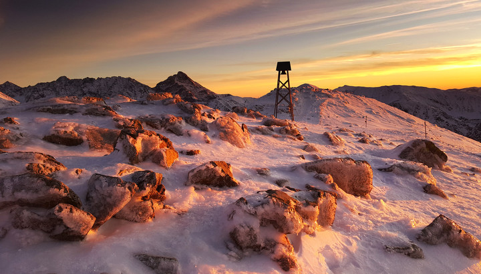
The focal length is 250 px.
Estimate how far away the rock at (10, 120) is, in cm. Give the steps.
Endpoints: (0, 121), (18, 122)
Physical span ≈ 42.3 cm
Apparent span = √((18 - 0)² + (122 - 121)²) = 18 px
Depth = focal length · physical span / apparent span = 250 · 42.3 / 18 = 587.5 cm
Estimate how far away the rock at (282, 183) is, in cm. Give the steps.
Endpoints: (274, 182), (288, 182)
Physical span ≈ 29.2 cm
Apparent span = 288 - 274 = 14 px
Depth = focal length · physical span / apparent span = 250 · 29.2 / 14 = 521.4 cm
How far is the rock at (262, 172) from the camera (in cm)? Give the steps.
Endpoints: (255, 170), (270, 172)
Physical span ≈ 31.8 cm
Apparent span = √((270 - 255)² + (172 - 170)²) = 15 px
Depth = focal length · physical span / apparent span = 250 · 31.8 / 15 = 530.0 cm
